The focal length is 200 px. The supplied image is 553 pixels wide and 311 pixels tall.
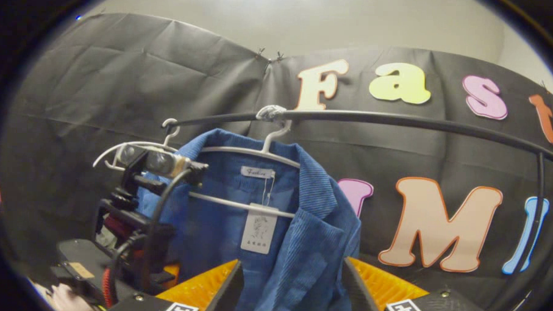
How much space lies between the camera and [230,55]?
918 millimetres

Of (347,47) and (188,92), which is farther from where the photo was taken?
(347,47)

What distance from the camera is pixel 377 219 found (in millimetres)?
473

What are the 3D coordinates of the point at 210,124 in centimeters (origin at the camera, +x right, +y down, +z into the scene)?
(-25.8, -14.1, 72.1)

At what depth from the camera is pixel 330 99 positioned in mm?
760

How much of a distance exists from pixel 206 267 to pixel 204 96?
0.731 m

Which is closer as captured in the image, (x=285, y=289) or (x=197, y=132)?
(x=285, y=289)

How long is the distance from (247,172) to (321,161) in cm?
41.4

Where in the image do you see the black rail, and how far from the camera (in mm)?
(400, 118), 219 mm

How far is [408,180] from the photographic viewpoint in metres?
0.435

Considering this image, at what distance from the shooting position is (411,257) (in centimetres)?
36.4

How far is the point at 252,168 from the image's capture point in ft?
0.963

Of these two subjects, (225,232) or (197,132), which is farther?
(197,132)

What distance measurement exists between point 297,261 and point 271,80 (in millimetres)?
1024

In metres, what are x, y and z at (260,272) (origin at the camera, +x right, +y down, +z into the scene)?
(-0.030, 0.209, 0.258)

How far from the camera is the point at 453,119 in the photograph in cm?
45.4

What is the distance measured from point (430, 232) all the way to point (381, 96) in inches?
22.19

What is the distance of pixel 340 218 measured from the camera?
29.2 centimetres
